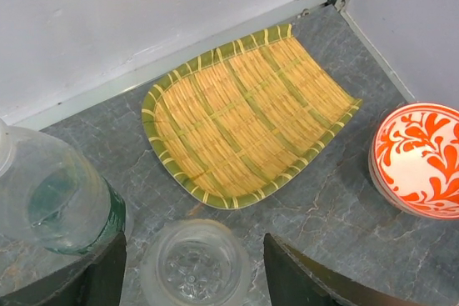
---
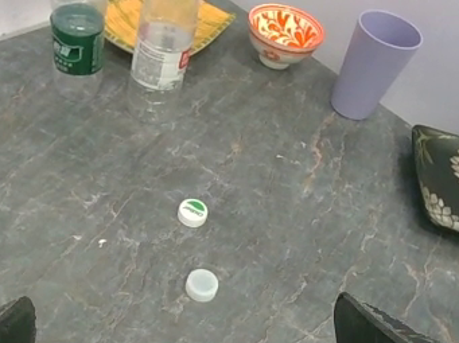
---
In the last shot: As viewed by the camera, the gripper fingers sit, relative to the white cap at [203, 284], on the left.
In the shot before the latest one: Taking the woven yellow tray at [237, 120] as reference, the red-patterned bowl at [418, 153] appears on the right side in the photo.
